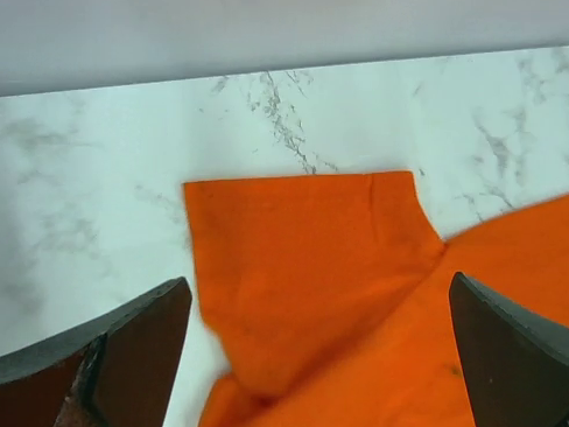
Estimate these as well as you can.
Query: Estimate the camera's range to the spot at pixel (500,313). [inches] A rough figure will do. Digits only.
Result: 4
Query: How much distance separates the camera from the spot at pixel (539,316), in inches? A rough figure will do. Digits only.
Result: 4
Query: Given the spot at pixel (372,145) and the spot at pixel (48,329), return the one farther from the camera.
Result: spot at pixel (372,145)
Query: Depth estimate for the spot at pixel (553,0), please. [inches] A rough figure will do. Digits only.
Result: 12
